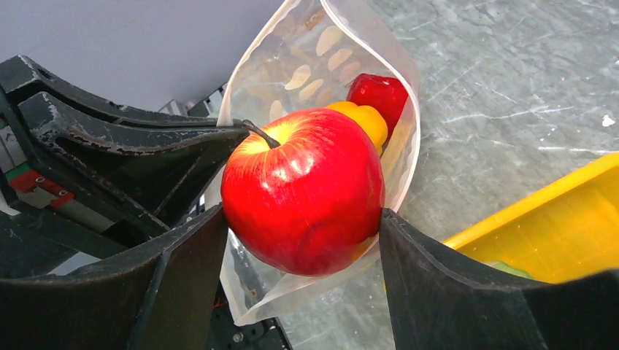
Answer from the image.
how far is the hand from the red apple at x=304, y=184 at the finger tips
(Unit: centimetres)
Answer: approximately 2.9 centimeters
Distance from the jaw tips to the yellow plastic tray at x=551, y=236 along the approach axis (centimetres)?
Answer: approximately 7.8 centimeters
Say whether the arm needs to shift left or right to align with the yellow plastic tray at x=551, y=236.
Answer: right
